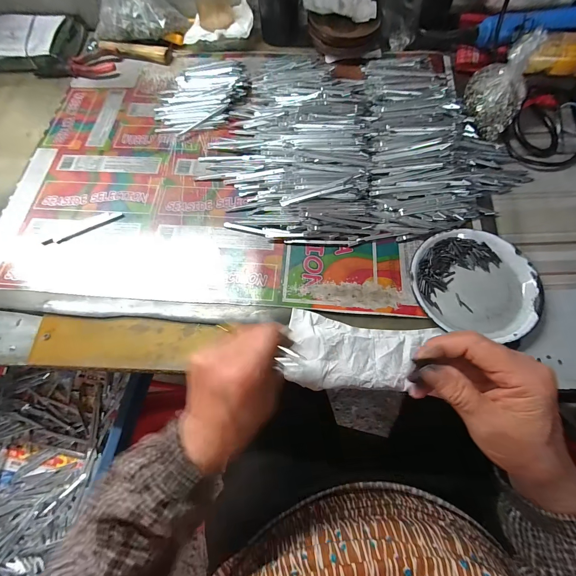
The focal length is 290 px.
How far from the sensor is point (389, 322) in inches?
12.39

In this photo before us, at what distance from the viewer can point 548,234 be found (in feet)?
1.203

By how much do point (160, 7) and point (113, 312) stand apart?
0.520 m

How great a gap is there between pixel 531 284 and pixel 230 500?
452 millimetres

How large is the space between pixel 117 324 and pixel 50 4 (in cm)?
64.6

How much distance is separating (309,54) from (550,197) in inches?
17.12

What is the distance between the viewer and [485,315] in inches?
12.37

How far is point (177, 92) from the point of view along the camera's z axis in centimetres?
44.9

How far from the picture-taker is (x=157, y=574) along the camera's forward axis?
0.241 meters

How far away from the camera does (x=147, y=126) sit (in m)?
0.448

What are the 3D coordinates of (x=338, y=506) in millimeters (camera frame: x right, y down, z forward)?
(55, 238, 311)

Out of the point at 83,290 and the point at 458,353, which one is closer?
the point at 458,353

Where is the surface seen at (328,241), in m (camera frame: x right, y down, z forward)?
(0.050, -0.058, 0.355)

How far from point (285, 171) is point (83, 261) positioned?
282 millimetres

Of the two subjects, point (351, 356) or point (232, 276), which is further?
point (232, 276)

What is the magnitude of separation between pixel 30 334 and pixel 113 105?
38.1cm

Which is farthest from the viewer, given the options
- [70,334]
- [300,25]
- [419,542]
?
[300,25]

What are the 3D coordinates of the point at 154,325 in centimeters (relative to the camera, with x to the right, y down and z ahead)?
(-15.2, 4.2, 32.4)

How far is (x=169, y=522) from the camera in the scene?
205 millimetres

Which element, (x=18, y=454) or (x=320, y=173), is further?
(x=18, y=454)

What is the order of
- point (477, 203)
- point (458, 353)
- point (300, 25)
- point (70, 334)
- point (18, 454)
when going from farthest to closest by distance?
point (300, 25) > point (18, 454) > point (477, 203) > point (70, 334) > point (458, 353)

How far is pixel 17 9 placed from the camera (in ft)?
1.744

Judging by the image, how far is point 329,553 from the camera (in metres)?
0.243
